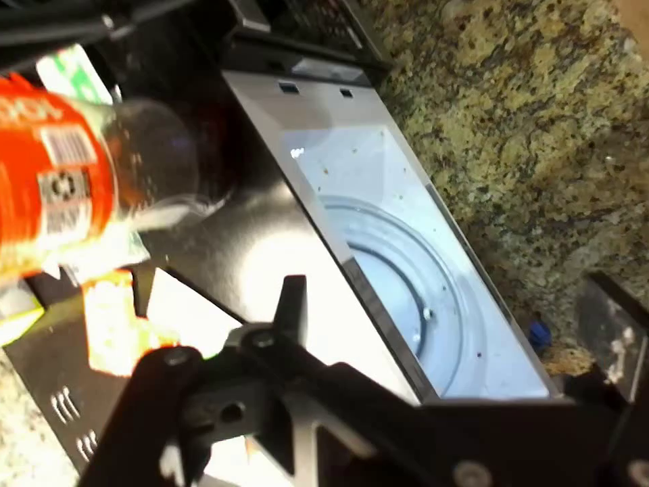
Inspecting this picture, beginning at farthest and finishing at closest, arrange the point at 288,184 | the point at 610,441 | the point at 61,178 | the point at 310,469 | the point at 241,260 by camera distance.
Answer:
the point at 241,260 → the point at 288,184 → the point at 61,178 → the point at 310,469 → the point at 610,441

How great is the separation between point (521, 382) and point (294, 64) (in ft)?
1.20

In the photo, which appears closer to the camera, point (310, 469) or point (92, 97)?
point (310, 469)

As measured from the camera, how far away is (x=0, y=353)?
1.592ft

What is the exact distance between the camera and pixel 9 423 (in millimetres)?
496

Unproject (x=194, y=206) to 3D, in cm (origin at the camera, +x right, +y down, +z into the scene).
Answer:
(-6.5, -1.9, 25.5)

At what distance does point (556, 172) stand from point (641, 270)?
0.407ft

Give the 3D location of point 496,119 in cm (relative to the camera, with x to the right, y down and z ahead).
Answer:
(17.1, -12.3, 48.3)

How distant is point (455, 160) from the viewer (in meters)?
0.51

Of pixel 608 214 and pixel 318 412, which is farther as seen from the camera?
pixel 608 214

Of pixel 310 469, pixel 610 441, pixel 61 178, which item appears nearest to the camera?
pixel 610 441

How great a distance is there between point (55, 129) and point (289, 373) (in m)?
0.13

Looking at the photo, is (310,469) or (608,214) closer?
(310,469)

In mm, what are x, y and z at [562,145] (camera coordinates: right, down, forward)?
(228, -94, 463)

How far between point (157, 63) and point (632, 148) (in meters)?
0.41

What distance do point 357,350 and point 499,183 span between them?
0.29m

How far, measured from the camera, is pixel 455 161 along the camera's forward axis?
510mm

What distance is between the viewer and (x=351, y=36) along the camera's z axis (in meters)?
0.42

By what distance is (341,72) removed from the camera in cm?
40.8

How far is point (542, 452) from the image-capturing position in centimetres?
8.2

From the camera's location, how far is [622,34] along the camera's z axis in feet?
1.39

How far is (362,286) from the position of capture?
11.20 inches

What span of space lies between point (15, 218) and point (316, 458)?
0.13 metres
